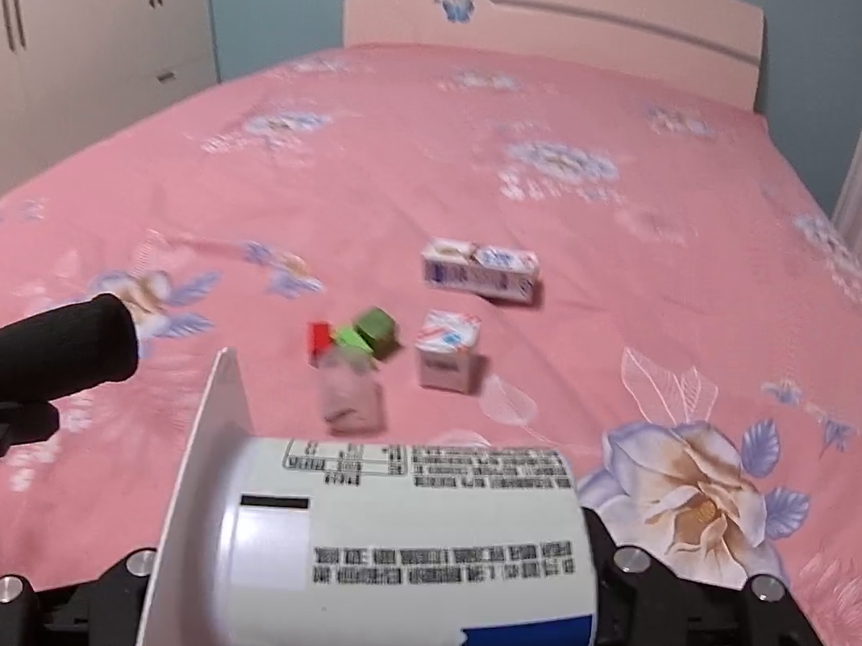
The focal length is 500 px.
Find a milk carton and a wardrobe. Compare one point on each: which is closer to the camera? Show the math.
Milk carton: pixel (447, 339), depth: about 41.4 cm
Wardrobe: pixel (61, 40), depth: about 147.3 cm
Comparison: 41.4 < 147.3
Closer to the camera: milk carton
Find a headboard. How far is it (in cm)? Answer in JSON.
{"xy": [563, 7], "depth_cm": 152.2}
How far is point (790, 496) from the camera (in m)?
0.313
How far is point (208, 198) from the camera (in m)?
0.721
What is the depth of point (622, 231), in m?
0.637
